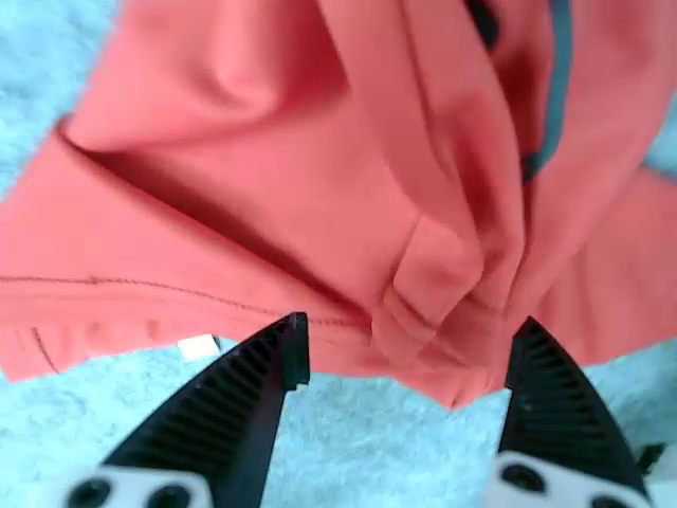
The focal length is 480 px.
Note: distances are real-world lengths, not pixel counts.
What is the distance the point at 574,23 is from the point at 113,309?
0.556 feet

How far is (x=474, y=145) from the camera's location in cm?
14.4

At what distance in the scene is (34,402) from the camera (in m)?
0.206

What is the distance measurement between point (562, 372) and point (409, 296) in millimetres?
71

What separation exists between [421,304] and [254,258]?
0.194 feet

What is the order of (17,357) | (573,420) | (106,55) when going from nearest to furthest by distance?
(573,420)
(106,55)
(17,357)

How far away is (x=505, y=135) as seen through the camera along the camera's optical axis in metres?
0.141

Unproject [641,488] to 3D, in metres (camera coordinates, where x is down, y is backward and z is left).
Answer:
(0.035, -0.070, -0.046)

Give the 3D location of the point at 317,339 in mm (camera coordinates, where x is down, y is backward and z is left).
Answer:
(33, -177, 2)

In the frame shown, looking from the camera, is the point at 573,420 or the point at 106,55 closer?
the point at 573,420

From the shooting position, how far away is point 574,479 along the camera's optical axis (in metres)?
0.070

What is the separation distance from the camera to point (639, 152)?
141 millimetres

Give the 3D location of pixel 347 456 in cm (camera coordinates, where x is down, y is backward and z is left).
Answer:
(9.2, -21.3, -1.0)

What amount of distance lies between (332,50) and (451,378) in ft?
0.397

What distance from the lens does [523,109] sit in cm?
14.3

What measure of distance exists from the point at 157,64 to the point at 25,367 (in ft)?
0.425

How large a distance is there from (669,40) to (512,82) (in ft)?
0.136

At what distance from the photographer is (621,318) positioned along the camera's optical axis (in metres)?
0.176

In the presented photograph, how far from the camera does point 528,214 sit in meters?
0.155

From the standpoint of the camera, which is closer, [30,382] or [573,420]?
[573,420]

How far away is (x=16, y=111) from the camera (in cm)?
14.5

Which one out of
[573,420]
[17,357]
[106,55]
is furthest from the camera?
[17,357]

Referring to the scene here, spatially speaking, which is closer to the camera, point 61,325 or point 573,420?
point 573,420
